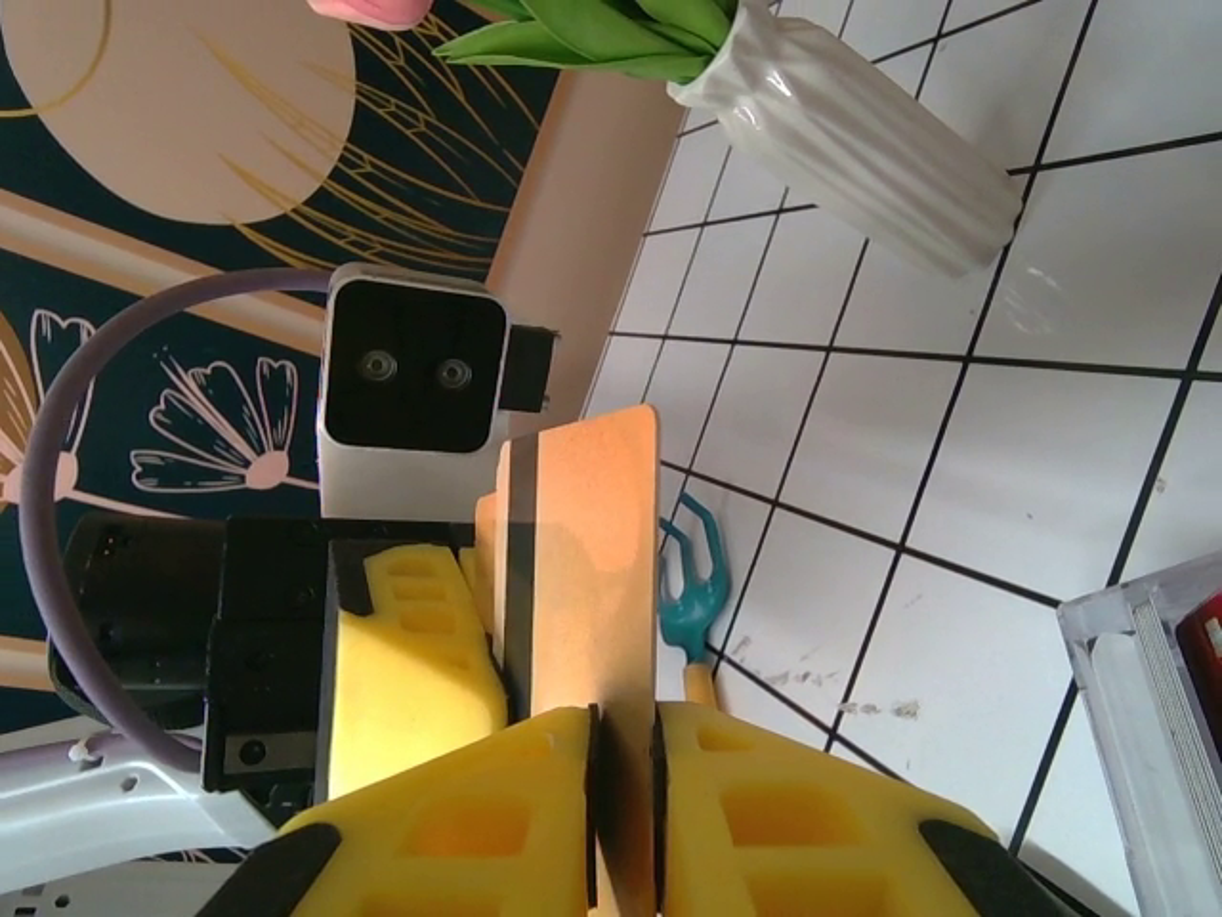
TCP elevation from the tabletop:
25.8 centimeters.
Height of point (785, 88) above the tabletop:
15.2 centimeters.
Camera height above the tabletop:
31.4 centimeters.
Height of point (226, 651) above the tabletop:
29.3 centimeters.
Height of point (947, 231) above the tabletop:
3.6 centimeters.
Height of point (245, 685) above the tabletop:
28.6 centimeters.
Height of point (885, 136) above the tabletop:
9.7 centimeters.
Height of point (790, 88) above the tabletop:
15.0 centimeters.
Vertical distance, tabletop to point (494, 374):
25.2 centimeters.
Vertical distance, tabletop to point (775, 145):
14.0 centimeters.
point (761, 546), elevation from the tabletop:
0.0 centimeters.
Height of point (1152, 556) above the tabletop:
0.0 centimeters.
